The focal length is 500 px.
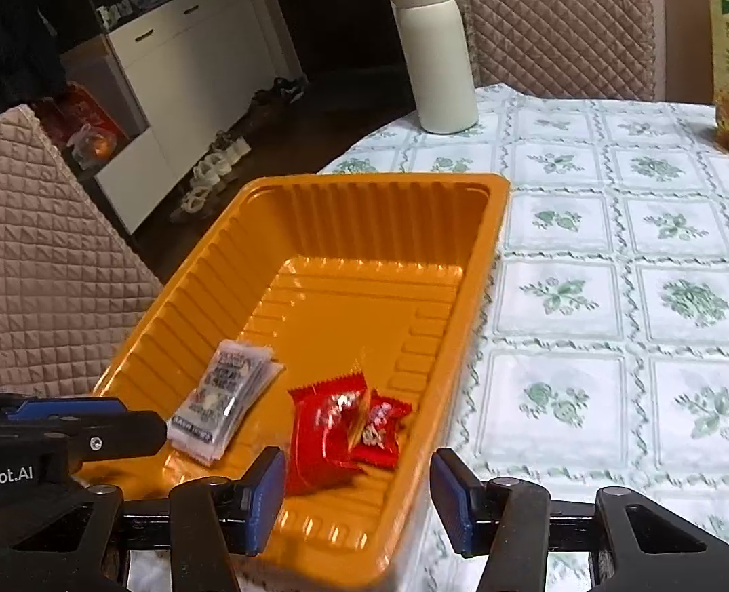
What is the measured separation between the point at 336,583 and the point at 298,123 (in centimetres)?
269.0

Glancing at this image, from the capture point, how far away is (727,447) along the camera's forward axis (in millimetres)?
216

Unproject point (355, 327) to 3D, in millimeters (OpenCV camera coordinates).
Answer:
(-6, 21, 350)

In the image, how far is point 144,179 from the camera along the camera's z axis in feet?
6.649

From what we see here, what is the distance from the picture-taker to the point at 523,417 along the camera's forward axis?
268 millimetres

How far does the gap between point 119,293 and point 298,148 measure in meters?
1.674

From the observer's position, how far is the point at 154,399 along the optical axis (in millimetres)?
305

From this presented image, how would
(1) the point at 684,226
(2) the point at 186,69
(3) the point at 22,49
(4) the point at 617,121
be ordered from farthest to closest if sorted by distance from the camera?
1. (2) the point at 186,69
2. (3) the point at 22,49
3. (4) the point at 617,121
4. (1) the point at 684,226

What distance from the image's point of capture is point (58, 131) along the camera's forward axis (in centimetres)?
184.0

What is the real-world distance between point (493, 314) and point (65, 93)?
2154mm

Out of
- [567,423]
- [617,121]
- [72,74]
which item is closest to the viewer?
[567,423]

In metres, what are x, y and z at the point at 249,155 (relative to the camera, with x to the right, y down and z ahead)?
(-0.577, -0.720, 2.471)

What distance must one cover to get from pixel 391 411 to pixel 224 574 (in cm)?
21.3

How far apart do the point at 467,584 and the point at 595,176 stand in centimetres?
35.5

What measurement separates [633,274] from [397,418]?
0.198 metres

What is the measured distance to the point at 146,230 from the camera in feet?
7.061

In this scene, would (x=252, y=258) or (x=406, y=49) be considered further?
(x=406, y=49)

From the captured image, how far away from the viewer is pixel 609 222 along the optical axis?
1.209 feet

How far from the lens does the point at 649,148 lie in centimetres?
43.1

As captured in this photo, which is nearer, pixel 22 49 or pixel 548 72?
pixel 548 72

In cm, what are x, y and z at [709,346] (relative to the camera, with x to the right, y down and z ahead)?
(21.6, 2.7, 26.3)

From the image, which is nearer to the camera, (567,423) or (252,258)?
(567,423)

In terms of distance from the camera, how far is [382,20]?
261.5 centimetres
